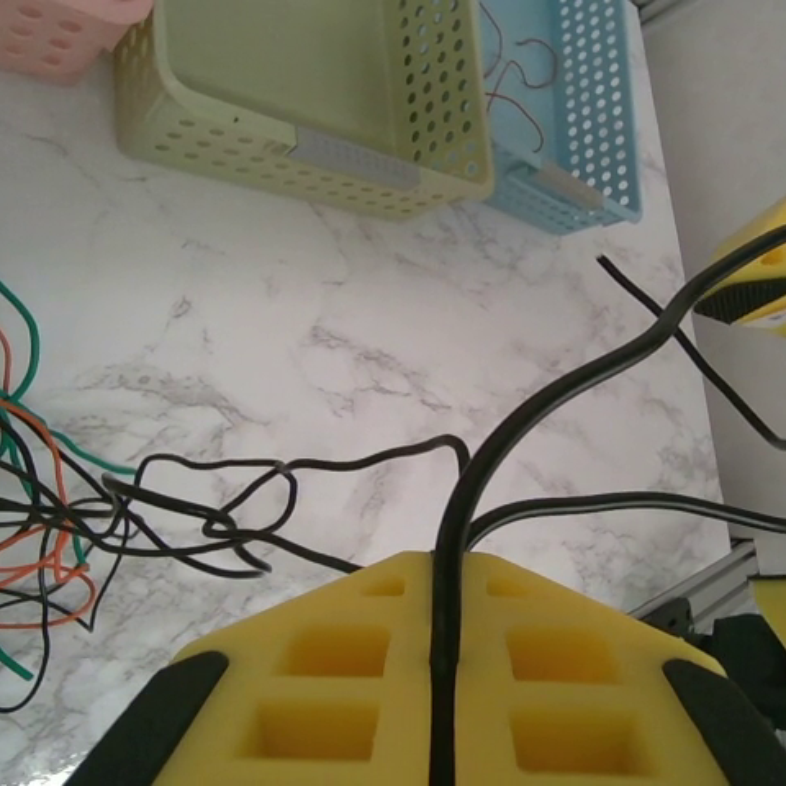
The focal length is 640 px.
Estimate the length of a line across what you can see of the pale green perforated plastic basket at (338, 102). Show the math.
Actual span ≈ 21.5 cm
Opposite edges: (117, 109), (483, 109)
Span in pixels = 483 - 117 = 366 px
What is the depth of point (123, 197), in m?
0.327
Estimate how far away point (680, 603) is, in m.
0.646
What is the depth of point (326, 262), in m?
0.411
